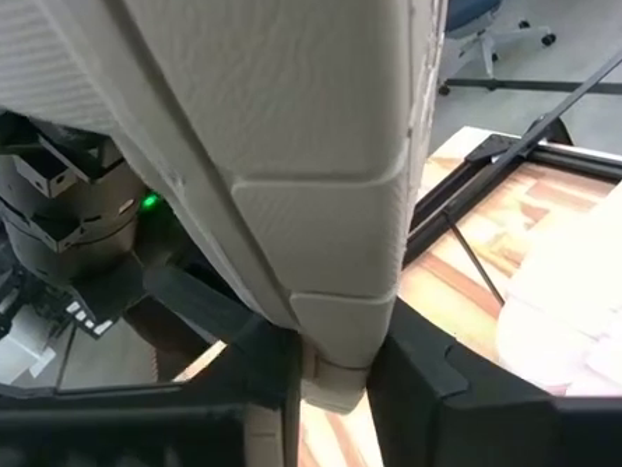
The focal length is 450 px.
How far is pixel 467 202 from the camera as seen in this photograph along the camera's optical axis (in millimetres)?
636

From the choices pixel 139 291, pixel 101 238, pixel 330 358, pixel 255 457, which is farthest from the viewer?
pixel 139 291

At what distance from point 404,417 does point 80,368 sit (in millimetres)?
3742

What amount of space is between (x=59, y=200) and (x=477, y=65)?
3.160 m

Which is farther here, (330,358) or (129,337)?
(129,337)

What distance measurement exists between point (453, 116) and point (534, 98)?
46.5 centimetres

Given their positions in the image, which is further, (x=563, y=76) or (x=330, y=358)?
(x=563, y=76)

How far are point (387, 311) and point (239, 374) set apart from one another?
27mm

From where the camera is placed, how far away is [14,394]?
52.9 centimetres

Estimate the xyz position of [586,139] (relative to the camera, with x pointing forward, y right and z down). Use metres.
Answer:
(1.825, 1.093, -0.376)

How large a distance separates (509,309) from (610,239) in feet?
0.319

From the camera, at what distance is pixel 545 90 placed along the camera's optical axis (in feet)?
7.386

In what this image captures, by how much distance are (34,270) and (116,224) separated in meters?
0.052

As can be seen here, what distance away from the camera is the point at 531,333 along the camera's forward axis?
360mm

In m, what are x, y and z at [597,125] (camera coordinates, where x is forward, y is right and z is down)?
(1.840, 1.148, -0.435)

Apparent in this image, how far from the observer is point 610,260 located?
0.369 m

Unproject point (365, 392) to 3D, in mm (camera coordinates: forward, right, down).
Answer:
(98, 12, 34)

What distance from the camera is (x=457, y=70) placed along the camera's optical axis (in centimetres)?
302.2

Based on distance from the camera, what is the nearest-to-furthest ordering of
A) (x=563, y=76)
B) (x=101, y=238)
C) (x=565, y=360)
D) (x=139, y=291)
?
(x=101, y=238) < (x=139, y=291) < (x=565, y=360) < (x=563, y=76)

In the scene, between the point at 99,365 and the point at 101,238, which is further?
the point at 99,365

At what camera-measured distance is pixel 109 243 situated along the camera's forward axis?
192 mm

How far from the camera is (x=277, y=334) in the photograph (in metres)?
0.076

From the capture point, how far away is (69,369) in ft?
11.071
